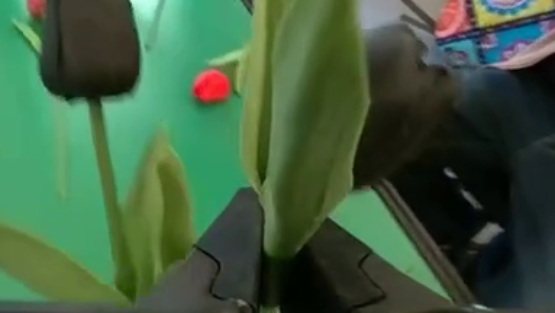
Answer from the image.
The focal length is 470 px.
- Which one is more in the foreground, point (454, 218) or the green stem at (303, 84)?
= green stem at (303, 84)
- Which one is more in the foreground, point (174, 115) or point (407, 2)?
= point (174, 115)
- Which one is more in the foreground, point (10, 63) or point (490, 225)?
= point (10, 63)
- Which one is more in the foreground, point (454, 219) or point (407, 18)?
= point (454, 219)
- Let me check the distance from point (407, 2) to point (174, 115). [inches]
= 98.1
